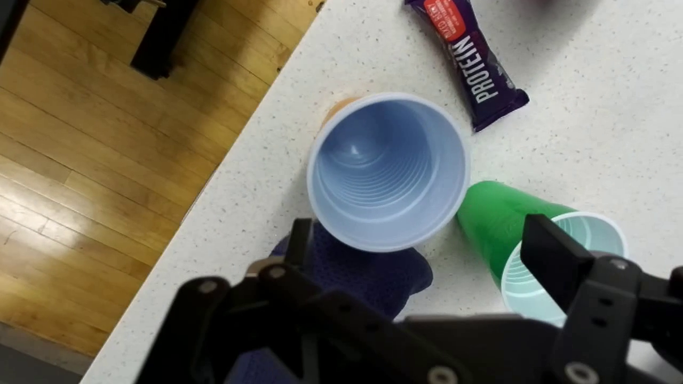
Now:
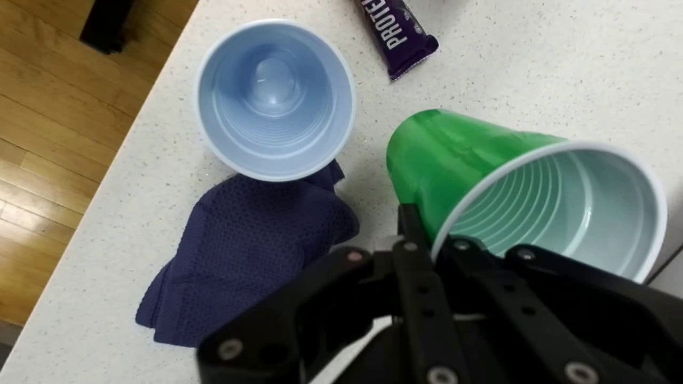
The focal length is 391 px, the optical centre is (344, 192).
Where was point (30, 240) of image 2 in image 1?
[67, 257]
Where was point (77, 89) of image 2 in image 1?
[123, 112]
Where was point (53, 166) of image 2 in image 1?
[95, 185]
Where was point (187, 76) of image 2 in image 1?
[273, 126]
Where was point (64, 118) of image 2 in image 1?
[109, 139]
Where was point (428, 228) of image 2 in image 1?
on the gripper
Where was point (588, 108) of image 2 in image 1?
[673, 162]
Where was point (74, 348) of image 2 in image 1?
out of view
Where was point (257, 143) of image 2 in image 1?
[353, 202]
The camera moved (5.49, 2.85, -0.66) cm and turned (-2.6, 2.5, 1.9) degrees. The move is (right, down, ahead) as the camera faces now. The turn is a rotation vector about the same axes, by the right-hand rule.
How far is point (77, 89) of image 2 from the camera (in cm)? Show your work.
Match in image 1: (123, 112)
Lens distortion: small
Corrected for the turn = (123, 112) rotated by (2.6, -2.5, -1.9) degrees = (95, 99)
Shift in x = 95 - 77 = 18 px
Pixels from centre = 95 - 344 = -249 px
Depth = (focal length * move right - pixels from centre * move ahead) / shift = (391 * 5.49 - (-249) * (-0.66)) / 18 = (2146.59 - 164.34) / 18 = 1982.25 / 18 = 110.1 cm
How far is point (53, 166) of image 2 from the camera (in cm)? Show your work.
Match in image 1: (95, 185)
Lens distortion: small
Corrected for the turn = (95, 185) rotated by (2.6, -2.5, -1.9) degrees = (70, 176)
Shift in x = 70 - 53 = 17 px
Pixels from centre = 70 - 344 = -274 px
Depth = (focal length * move right - pixels from centre * move ahead) / shift = (391 * 5.49 - (-274) * (-0.66)) / 17 = (2146.59 - 180.84) / 17 = 1965.75 / 17 = 115.6 cm
